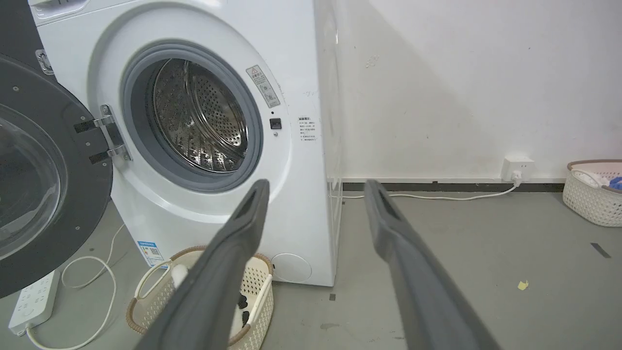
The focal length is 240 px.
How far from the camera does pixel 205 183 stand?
23.47 inches

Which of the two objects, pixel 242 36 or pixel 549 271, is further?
pixel 549 271

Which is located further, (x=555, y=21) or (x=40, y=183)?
(x=555, y=21)

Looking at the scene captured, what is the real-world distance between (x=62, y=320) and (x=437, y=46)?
56.86 inches

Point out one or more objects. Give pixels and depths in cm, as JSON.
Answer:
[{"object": "washing machine", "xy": [311, 146], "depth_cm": 46.6}]

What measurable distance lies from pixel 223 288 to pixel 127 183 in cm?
71.0

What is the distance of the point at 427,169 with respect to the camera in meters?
1.001

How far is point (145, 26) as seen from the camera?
17.66 inches

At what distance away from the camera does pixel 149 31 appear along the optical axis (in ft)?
1.476

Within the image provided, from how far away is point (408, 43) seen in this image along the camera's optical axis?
80.8cm

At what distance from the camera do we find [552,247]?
0.709m

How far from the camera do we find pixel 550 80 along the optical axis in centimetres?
77.7

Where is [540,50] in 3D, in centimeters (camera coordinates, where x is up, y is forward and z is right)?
(39.9, 74.4, 75.8)

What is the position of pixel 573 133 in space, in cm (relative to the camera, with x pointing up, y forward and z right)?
(14.4, 83.4, 97.7)

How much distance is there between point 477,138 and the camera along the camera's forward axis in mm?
909

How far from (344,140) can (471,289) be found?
0.656 m

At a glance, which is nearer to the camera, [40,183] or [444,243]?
[40,183]

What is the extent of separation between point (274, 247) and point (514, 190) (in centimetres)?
102.4
